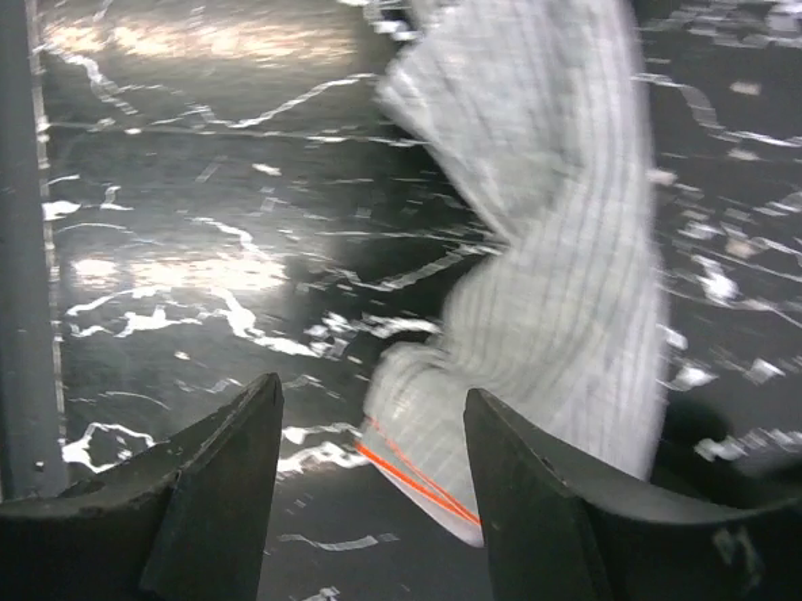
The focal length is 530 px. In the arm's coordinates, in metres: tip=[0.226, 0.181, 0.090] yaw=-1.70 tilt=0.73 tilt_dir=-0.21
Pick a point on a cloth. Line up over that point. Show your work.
Cloth: pixel (520, 94)
Where the gripper would land: (356, 348)
Offset right in the picture ≈ 0.058 m
Offset up in the picture ≈ 0.095 m
Picture right, in the arm's axes = (cos(yaw), sin(yaw)) = (cos(-1.70), sin(-1.70)) = (-0.129, -0.992)
Picture up, in the arm's axes = (-sin(yaw), cos(yaw)) = (0.992, -0.129)
Move = offset right * picture right + offset up * picture up = 0.058 * (-0.129, -0.992) + 0.095 * (0.992, -0.129) = (0.087, -0.070) m
Goal = tip + move = (0.226, 0.181) + (0.087, -0.070) = (0.313, 0.111) m
Distance to move = sqrt(0.087^2 + (-0.070)^2) = 0.112 m
Already lined up (within 0.02 m)? 0.112 >= 0.02, so no
